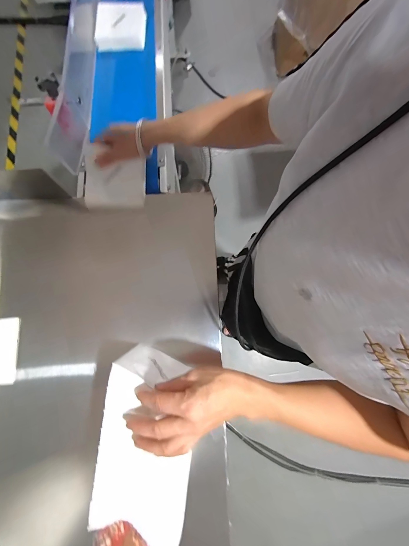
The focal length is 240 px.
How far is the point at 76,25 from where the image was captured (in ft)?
1.726

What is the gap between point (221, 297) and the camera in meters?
0.510

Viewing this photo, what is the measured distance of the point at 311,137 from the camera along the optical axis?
200mm

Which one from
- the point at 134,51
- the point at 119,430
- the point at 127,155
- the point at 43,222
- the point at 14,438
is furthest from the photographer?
the point at 14,438

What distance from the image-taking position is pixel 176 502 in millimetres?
308

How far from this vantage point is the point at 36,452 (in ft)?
2.285

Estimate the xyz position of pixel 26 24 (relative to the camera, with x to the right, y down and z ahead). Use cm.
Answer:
(-129.1, -180.8, 161.1)

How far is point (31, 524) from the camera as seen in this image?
1.549 feet

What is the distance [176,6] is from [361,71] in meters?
2.285

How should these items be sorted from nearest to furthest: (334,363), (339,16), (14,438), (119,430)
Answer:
(334,363)
(119,430)
(14,438)
(339,16)

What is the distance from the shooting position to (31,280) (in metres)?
0.557

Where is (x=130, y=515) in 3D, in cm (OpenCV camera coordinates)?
(-8.8, 28.6, 29.1)

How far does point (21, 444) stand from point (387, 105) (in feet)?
3.416

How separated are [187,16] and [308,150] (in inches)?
95.63

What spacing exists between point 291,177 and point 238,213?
116.5 centimetres

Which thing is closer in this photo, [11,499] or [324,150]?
[324,150]

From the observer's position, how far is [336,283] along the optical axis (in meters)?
0.204

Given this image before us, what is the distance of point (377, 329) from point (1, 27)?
2760mm

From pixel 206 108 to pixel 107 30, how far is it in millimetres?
439

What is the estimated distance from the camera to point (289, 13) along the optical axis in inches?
49.08

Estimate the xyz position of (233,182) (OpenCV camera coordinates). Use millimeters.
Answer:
(151, -484, 1228)

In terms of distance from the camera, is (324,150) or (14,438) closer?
(324,150)

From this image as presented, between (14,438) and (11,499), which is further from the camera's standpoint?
(14,438)
